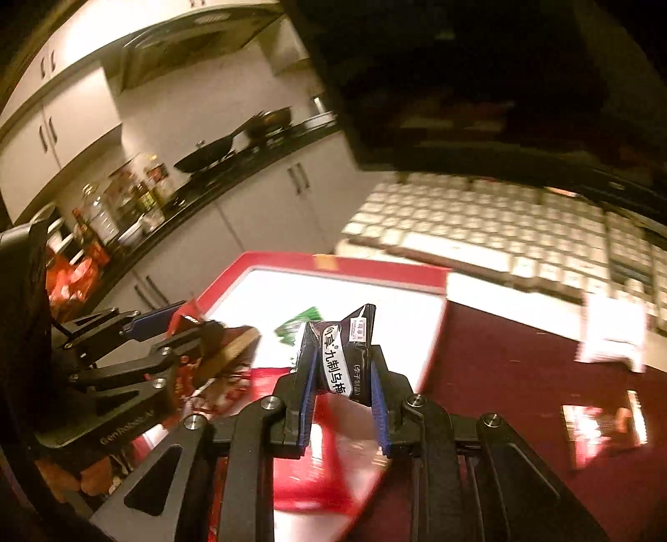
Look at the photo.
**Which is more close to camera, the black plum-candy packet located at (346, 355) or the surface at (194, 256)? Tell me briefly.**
The black plum-candy packet located at (346, 355), it seems.

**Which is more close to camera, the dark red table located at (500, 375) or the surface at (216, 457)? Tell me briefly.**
The surface at (216, 457), it seems.

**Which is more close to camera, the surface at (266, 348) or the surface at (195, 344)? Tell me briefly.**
The surface at (195, 344), it seems.

